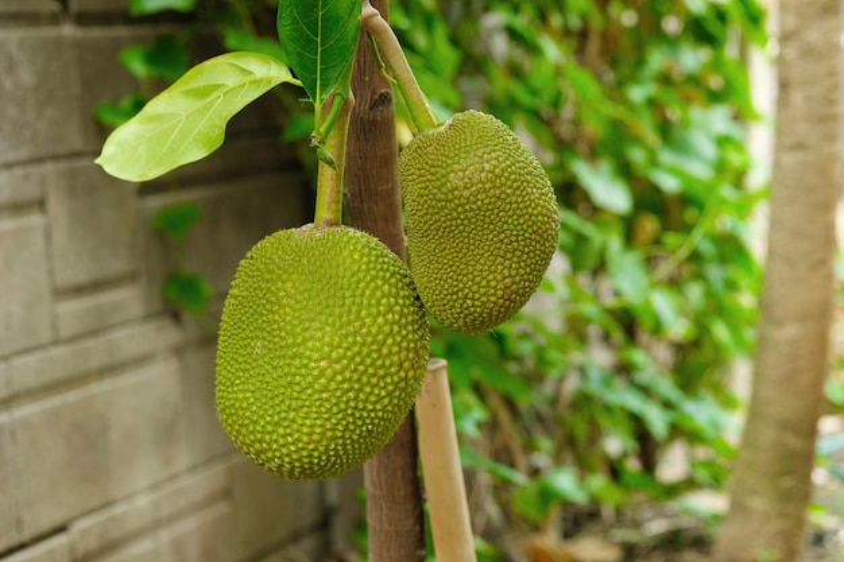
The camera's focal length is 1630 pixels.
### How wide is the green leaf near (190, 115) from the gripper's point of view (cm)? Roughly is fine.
7 cm.

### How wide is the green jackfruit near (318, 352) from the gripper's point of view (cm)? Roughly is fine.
16 cm.

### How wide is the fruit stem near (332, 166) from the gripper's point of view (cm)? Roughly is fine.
2 cm.

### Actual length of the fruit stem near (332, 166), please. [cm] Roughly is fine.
11 cm.

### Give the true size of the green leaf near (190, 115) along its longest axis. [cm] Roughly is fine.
17 cm.

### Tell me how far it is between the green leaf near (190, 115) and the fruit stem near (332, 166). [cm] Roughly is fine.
13 cm.

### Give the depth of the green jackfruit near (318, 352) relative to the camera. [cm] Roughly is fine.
127 cm.

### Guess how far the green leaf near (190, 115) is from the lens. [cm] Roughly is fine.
138 cm.

